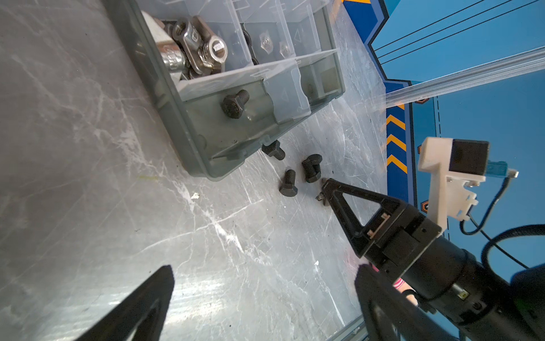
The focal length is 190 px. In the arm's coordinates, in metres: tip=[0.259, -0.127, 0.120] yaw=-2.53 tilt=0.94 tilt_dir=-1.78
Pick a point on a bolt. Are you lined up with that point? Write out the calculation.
Bolt: pixel (288, 189)
Going straight down, the gripper lands at: (175, 239)
Error right in the picture ≈ 0.141 m
Error up in the picture ≈ 0.041 m
Picture right, in the arm's axes = (cos(yaw), sin(yaw)) = (cos(-2.53), sin(-2.53)) = (-0.819, -0.574)
Picture up, in the arm's axes = (-sin(yaw), cos(yaw)) = (0.574, -0.819)
Move = error right × picture right + error up × picture up = 0.141 × (-0.819, -0.574) + 0.041 × (0.574, -0.819) = (-0.092, -0.115) m
Goal = tip + move = (0.259, -0.127) + (-0.092, -0.115) = (0.167, -0.242) m
Distance to move = √((-0.092)² + (-0.115)²) = 0.147 m
Lined up (within 0.02 m)? 0.147 ≥ 0.02, so no
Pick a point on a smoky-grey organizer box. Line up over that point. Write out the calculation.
Smoky-grey organizer box: pixel (296, 82)
Going straight down, the gripper lands at: (175, 239)
Error right in the picture ≈ 0.109 m
Error up in the picture ≈ 0.159 m
Picture right, in the arm's axes = (cos(yaw), sin(yaw)) = (cos(-2.53), sin(-2.53)) = (-0.819, -0.574)
Picture up, in the arm's axes = (-sin(yaw), cos(yaw)) = (0.574, -0.819)
Move = error right × picture right + error up × picture up = 0.109 × (-0.819, -0.574) + 0.159 × (0.574, -0.819) = (0.002, -0.193) m
Goal = tip + move = (0.259, -0.127) + (0.002, -0.193) = (0.261, -0.320) m
Distance to move = √(0.002² + (-0.193)²) = 0.193 m
Lined up already (within 0.02 m)? 0.193 ≥ 0.02, so no
